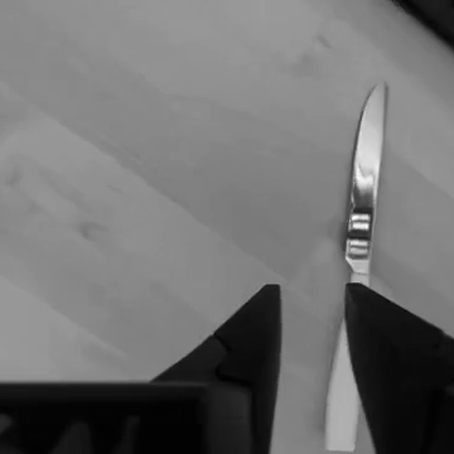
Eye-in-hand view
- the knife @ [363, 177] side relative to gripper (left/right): right
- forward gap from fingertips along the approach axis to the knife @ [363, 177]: 139 mm
